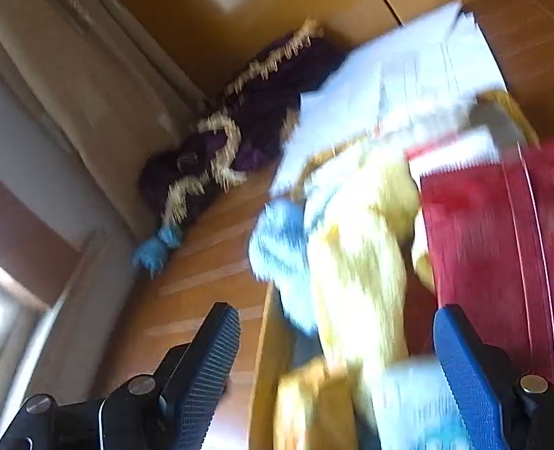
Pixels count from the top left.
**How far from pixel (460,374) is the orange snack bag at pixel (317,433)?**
10.5 centimeters

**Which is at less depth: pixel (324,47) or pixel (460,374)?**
Going with pixel (460,374).

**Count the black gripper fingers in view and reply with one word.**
Two

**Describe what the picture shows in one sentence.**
A two-fingered black gripper is held over a container of assorted items, including yellow and blue cloth-like items and a dark red object, on a wooden surface with white papers and a dark purple cloth with gold trim behind.

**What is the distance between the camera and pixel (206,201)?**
Pixel (206,201) sits about 56.9 centimeters away.

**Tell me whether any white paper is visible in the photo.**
Yes, there is.

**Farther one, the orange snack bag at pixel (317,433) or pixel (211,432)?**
Looks like pixel (211,432).

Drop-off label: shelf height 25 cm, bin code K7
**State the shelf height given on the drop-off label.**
25 cm

